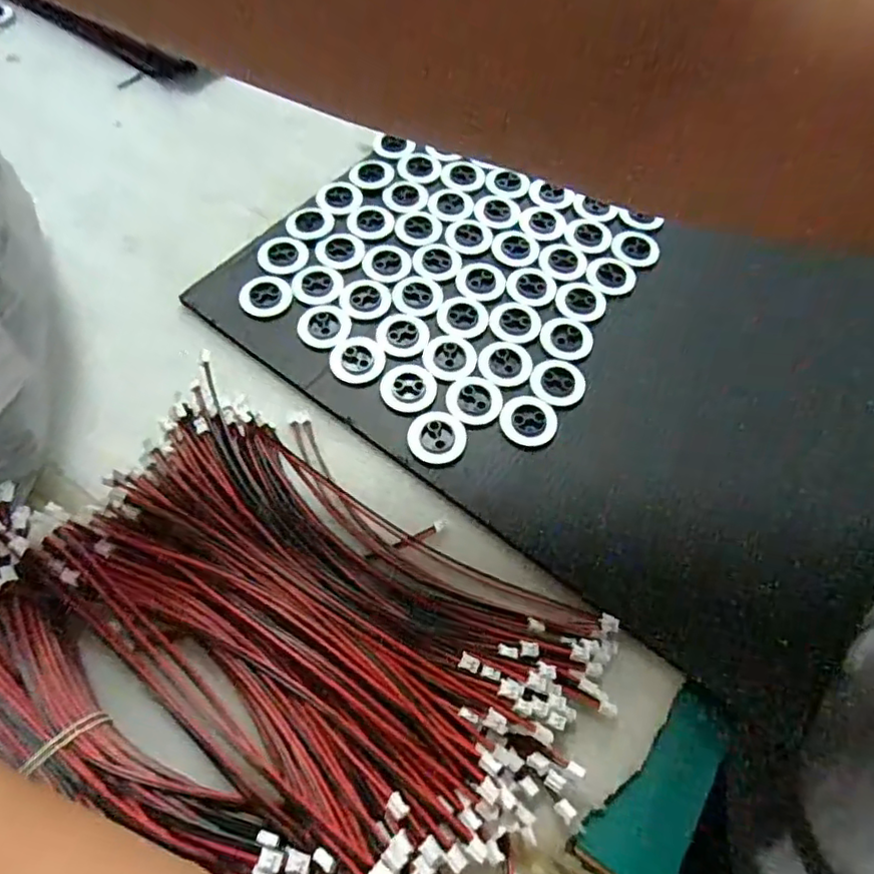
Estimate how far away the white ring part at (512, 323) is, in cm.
33.8
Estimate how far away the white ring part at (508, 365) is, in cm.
32.5
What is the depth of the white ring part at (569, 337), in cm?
33.5
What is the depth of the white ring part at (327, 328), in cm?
32.9
